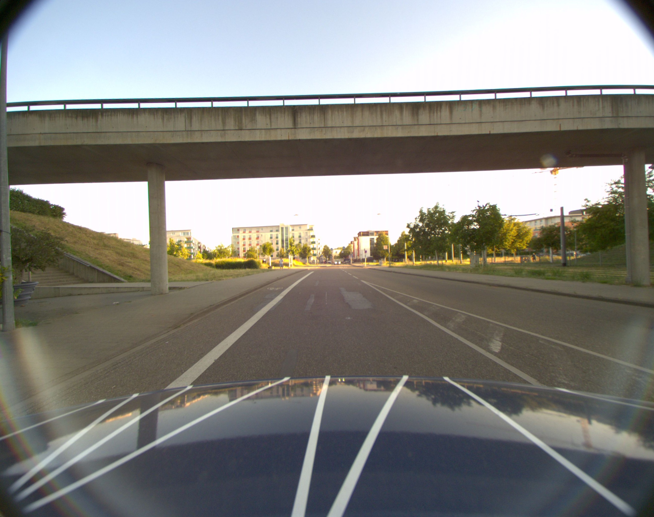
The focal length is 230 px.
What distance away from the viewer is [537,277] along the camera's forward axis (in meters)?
14.2

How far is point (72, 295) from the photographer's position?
36.9 feet

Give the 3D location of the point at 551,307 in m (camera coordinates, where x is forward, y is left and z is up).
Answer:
(7.28, -7.08, -1.47)

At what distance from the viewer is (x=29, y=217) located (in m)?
17.4

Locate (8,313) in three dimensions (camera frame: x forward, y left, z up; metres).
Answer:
(4.84, 6.73, -1.10)

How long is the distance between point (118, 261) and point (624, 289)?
96.9 ft

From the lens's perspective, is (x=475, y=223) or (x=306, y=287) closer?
(x=306, y=287)

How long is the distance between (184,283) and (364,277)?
513 inches

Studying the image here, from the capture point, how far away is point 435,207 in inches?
1047

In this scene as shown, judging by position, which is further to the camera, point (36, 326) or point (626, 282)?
point (626, 282)

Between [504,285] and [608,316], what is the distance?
20.1 ft

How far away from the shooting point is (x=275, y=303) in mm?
8667

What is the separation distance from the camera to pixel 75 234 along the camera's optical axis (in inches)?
737

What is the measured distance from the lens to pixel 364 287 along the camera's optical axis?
12542mm

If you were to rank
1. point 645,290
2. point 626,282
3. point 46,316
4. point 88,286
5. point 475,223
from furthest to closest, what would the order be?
point 475,223 → point 88,286 → point 626,282 → point 645,290 → point 46,316

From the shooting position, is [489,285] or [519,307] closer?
[519,307]

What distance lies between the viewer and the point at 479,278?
50.6 ft

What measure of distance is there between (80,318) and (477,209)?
2506 centimetres

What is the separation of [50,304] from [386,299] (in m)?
13.4

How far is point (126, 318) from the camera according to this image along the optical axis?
6.32m

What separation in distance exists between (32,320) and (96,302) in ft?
10.1

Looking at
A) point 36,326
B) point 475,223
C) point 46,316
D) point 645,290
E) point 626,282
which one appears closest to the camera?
point 36,326

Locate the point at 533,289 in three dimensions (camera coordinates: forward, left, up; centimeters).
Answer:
(1070, -955, -131)
